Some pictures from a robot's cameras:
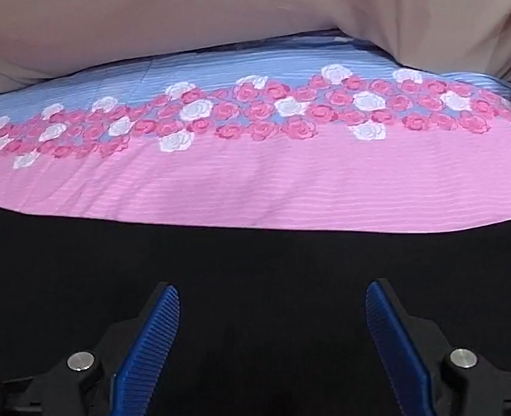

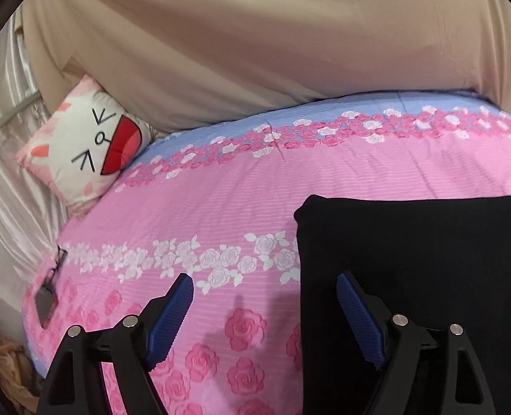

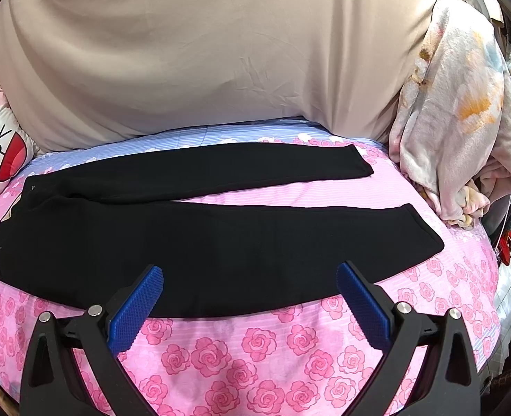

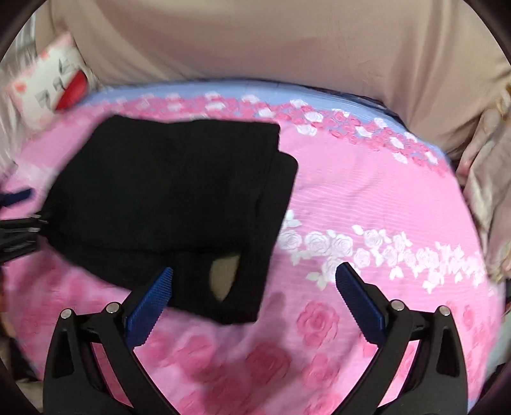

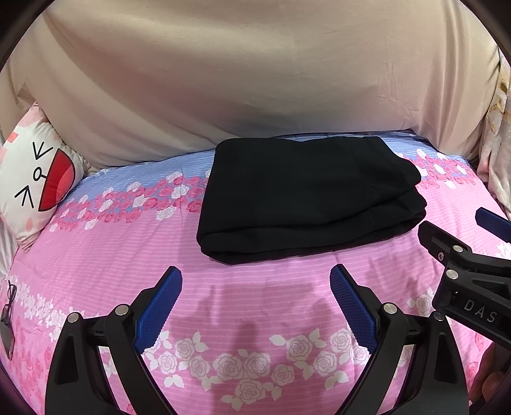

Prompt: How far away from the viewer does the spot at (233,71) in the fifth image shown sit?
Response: ~24.2 cm

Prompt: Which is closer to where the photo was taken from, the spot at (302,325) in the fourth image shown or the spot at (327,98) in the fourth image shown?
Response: The spot at (302,325) in the fourth image shown

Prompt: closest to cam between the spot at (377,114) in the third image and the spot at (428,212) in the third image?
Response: The spot at (428,212) in the third image

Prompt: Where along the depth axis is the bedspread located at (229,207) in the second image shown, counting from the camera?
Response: ~29.3 cm

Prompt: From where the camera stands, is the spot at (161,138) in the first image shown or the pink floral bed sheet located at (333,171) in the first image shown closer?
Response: The pink floral bed sheet located at (333,171) in the first image shown

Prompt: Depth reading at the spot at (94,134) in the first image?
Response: ~39.5 cm

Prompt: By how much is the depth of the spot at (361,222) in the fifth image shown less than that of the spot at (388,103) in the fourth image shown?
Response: 14.7 cm

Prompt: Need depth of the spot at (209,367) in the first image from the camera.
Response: ~19.3 cm

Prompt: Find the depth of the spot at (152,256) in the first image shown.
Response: ~25.3 cm

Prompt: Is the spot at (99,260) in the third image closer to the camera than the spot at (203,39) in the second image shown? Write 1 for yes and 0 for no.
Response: 1

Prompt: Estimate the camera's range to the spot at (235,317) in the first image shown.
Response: ~21.5 cm

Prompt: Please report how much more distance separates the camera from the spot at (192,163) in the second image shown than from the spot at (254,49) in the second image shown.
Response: ~9.9 cm

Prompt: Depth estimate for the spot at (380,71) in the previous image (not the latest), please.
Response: ~27.2 cm

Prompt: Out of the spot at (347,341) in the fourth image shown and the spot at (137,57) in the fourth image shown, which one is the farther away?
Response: The spot at (137,57) in the fourth image shown

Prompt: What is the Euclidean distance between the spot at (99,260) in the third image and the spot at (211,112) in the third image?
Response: ~40.2 cm

